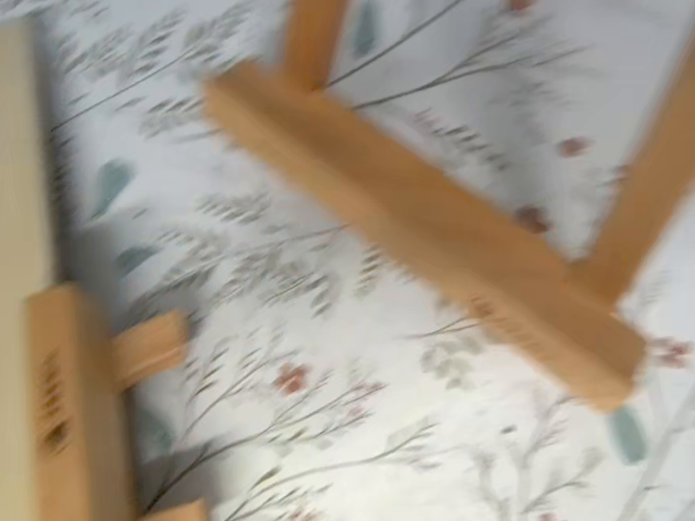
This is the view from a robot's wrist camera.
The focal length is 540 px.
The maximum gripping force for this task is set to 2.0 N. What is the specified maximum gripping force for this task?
2.0 N
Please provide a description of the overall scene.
Several light brown wooden pieces rest on a pale surface printed with leaves, stems and small reddish flowers. A long bar with two attached slats lies diagonally across the right side, while another wooden piece with short projections stands at the lower left beside a cream-coloured strip. The image is somewhat blurred.
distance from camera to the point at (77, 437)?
194 mm
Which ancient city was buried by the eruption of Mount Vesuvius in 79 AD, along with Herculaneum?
Pompeii
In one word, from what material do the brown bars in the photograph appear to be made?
Wood
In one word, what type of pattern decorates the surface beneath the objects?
Floral
